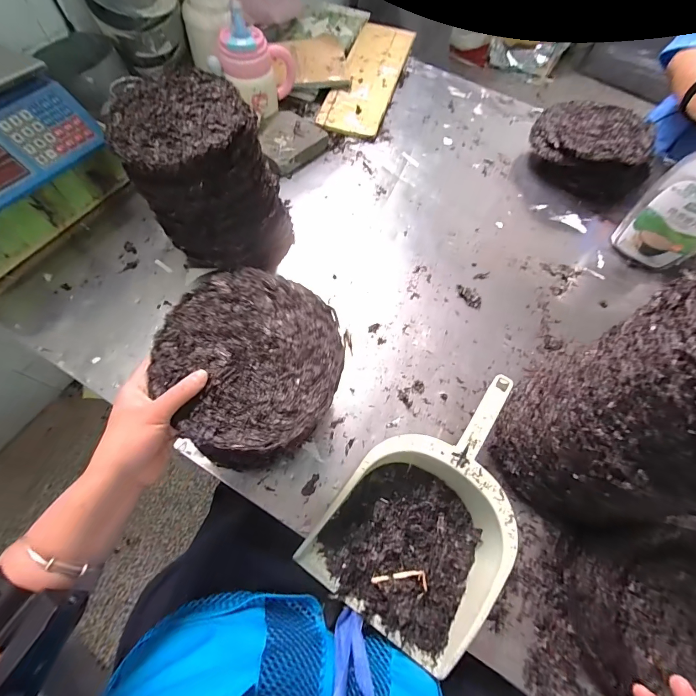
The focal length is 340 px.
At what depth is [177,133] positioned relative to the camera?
1.567ft

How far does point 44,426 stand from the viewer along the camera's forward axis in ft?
3.726

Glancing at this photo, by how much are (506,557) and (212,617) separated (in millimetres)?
348

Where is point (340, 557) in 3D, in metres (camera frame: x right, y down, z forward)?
(-0.010, 0.273, 0.443)

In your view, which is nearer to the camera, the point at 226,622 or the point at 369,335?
the point at 226,622

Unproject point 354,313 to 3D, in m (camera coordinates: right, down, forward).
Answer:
(0.011, -0.063, 0.617)

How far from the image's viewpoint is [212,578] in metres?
0.476

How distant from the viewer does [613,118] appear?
74.3 cm

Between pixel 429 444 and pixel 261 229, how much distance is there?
0.440 m

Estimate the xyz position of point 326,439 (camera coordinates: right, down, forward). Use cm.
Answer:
(-3.3, 14.0, 52.2)

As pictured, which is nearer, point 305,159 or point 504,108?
point 305,159

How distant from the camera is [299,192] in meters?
0.737

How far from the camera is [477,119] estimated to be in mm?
869

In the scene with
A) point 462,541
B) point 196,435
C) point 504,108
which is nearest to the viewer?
point 196,435

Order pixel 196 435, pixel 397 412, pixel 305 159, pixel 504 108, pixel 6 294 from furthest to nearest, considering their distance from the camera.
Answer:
1. pixel 504 108
2. pixel 305 159
3. pixel 6 294
4. pixel 397 412
5. pixel 196 435

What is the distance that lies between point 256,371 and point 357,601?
319mm

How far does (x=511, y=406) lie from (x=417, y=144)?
0.659m

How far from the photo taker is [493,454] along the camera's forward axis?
52.5 centimetres

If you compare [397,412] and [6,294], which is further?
[6,294]

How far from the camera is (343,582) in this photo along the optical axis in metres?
0.426

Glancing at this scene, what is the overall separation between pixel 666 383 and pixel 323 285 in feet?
1.614

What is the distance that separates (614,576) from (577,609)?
0.227 ft

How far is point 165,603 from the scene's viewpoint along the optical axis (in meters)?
0.453
